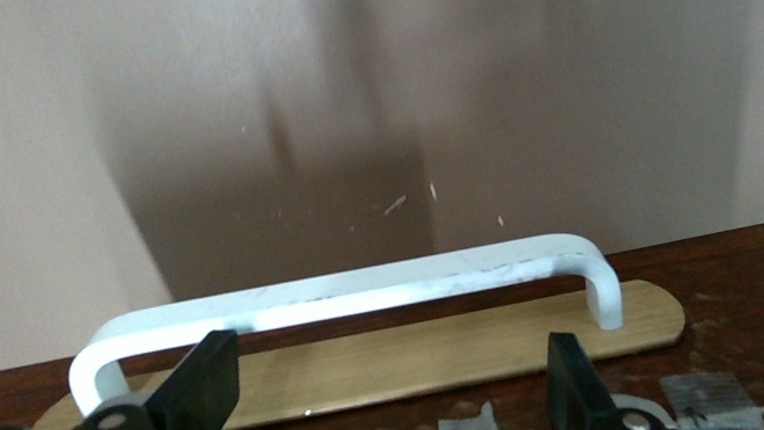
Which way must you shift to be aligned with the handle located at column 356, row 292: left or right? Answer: left
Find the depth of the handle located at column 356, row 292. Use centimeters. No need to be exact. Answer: 17
